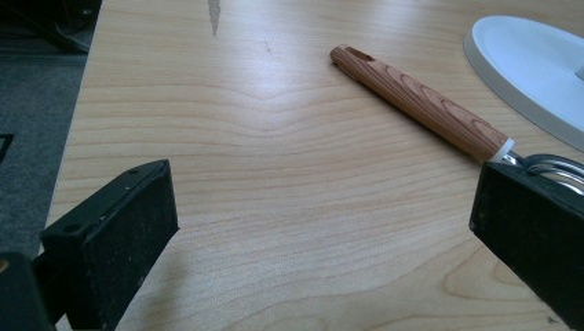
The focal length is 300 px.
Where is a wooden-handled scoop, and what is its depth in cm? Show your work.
Location: (442, 116)
Endpoints: (337, 47), (505, 156)
Size in pixels = √((505 - 337)² + (156 - 47)²) = 200 px
Physical size ≈ 12.1 cm
Depth = focal length · physical size / size in pixels = 300 · 12.1 / 200 = 18.1 cm
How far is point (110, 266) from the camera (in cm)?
6.2
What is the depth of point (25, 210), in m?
0.74
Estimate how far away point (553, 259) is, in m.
0.06
